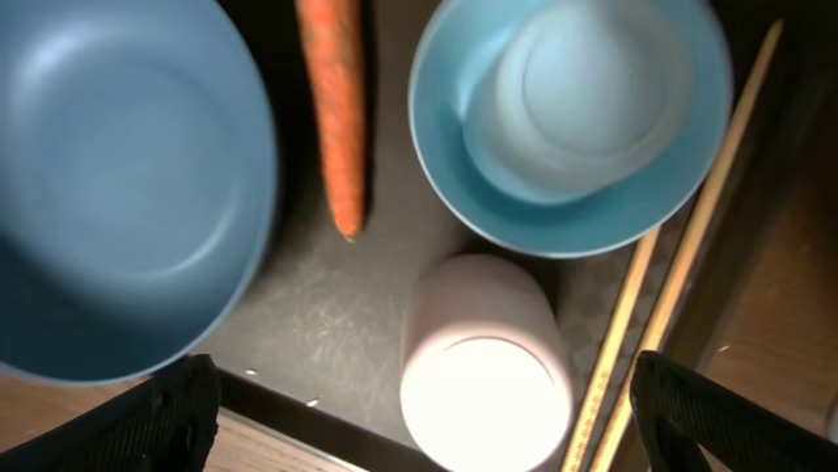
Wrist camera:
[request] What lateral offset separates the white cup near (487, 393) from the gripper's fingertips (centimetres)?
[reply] right 2.3 centimetres
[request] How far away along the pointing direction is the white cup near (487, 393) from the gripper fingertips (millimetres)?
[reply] 31 millimetres
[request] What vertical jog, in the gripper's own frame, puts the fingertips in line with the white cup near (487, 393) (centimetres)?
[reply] down 3.2 centimetres
